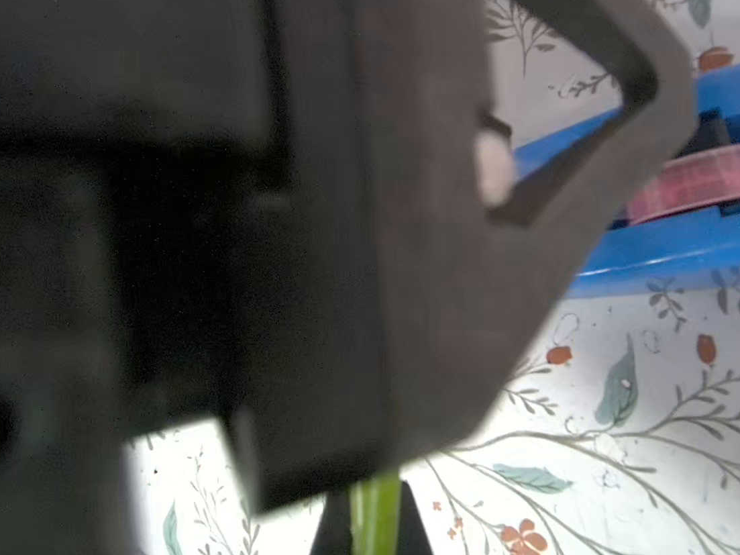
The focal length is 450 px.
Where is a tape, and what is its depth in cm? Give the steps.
Pixel: (709, 178)
Edge pixels: (693, 154), (705, 206)
Apparent size = sqrt((705 - 693)^2 + (206 - 154)^2) = 53 px
Actual size ≈ 1.4 cm
Distance = focal length * actual size / apparent size = 450 * 1.4 / 53 = 11.9 cm
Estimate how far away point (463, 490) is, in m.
0.181
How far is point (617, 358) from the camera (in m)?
0.171
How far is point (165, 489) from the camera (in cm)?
22.5
